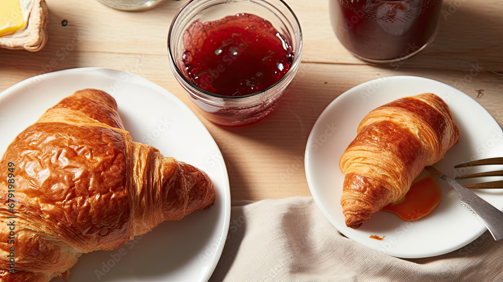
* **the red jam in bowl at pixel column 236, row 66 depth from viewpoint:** 40 cm
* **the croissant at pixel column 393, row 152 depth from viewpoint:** 38 cm
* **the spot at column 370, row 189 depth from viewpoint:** 38 cm
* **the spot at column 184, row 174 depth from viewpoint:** 38 cm
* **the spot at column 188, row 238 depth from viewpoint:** 40 cm
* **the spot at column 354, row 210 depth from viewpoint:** 38 cm
